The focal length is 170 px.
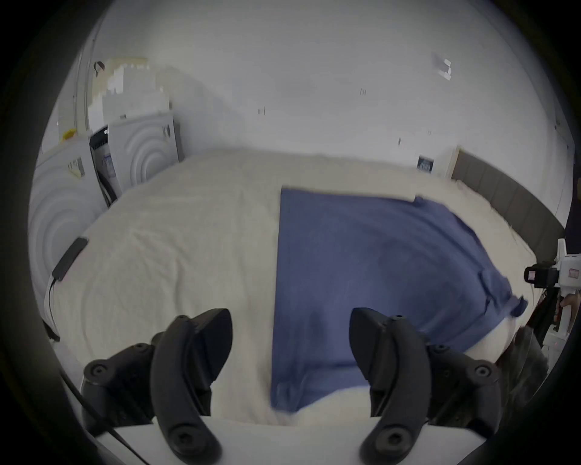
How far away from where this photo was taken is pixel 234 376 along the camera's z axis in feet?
0.469

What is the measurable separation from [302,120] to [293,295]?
107.8cm

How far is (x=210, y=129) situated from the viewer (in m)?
0.968

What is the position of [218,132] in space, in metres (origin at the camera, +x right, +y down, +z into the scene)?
(-0.503, -0.698, 0.985)

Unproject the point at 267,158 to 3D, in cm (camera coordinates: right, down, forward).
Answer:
(-12.1, -38.3, 81.8)

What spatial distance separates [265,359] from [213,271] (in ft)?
0.515

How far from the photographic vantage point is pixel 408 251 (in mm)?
316

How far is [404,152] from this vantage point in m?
1.018

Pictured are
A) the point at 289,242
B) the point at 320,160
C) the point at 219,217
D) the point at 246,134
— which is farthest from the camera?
the point at 246,134

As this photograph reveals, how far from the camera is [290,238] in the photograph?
0.330 m

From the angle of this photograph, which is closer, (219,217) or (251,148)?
(219,217)

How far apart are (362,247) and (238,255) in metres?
0.235

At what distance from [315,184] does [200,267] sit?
42.4 centimetres

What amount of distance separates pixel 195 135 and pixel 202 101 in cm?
26.1

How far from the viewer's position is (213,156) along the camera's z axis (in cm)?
85.0

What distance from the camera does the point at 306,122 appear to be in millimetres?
954

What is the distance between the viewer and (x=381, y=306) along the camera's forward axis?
8.86 inches

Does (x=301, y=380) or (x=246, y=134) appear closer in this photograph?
(x=301, y=380)

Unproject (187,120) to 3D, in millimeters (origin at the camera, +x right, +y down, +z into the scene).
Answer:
(-744, -808, 910)

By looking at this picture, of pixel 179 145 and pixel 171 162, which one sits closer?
pixel 171 162

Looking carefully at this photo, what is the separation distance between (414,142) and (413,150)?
71mm

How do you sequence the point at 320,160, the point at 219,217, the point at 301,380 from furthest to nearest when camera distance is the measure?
1. the point at 320,160
2. the point at 219,217
3. the point at 301,380

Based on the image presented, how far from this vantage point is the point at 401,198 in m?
0.527
